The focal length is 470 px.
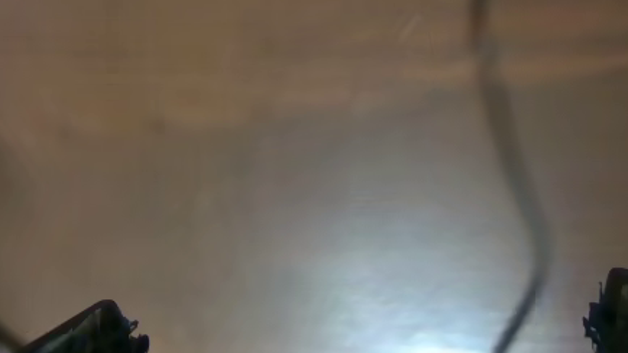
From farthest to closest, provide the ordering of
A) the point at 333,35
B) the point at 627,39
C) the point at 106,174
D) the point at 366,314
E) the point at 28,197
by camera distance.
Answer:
the point at 28,197, the point at 106,174, the point at 366,314, the point at 333,35, the point at 627,39

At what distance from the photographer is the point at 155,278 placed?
0.374 meters

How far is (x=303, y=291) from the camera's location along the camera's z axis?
333 millimetres

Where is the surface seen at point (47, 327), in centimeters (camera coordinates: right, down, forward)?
(-22.6, 12.8, 42.0)

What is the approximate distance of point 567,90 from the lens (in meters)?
0.256

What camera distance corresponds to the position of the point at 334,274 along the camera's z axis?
0.323 m

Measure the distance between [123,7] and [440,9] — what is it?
0.227m

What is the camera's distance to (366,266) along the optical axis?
0.314m

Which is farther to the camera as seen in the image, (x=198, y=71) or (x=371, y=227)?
(x=198, y=71)

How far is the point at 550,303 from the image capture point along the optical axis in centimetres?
27.8

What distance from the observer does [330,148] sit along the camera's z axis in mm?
310

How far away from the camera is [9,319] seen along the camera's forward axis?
0.434m

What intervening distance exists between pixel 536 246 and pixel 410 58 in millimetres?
137

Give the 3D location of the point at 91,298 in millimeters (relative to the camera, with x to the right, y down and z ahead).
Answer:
(-180, 99, 399)

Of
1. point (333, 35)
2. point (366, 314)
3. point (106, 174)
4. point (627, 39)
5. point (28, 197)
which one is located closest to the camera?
point (627, 39)

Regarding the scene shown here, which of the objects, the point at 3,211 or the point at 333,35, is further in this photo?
the point at 3,211

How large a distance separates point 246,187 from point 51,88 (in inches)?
7.14

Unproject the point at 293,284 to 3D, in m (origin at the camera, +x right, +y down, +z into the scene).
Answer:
(-0.014, 0.075, 0.335)

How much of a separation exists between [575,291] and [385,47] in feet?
0.613

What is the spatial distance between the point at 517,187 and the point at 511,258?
4.4 cm

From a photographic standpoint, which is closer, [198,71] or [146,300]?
[198,71]

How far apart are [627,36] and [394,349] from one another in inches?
9.37

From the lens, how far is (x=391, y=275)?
12.18 inches
